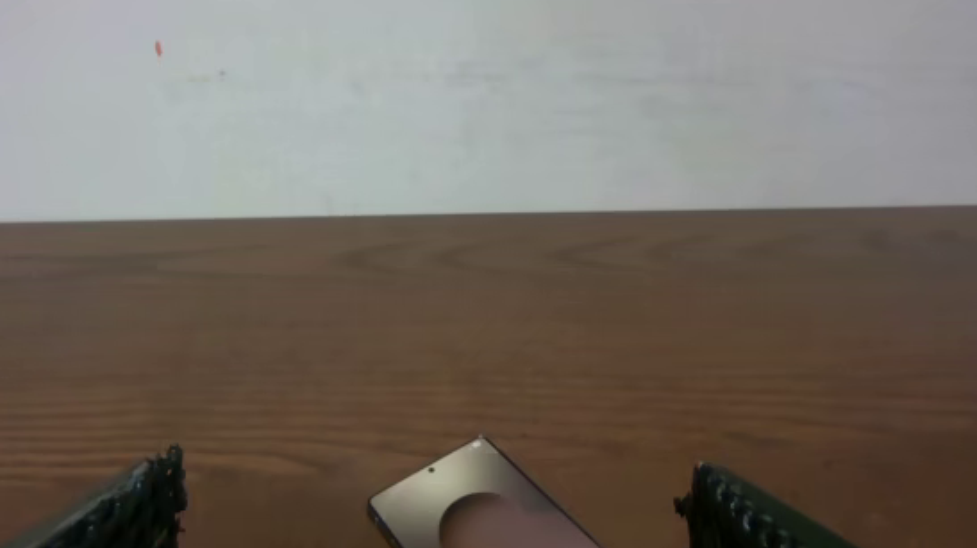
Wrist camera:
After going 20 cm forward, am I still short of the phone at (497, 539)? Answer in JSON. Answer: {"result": false}
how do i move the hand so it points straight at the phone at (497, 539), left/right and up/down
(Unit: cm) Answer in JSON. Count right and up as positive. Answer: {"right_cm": 2.4, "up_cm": -15.5}
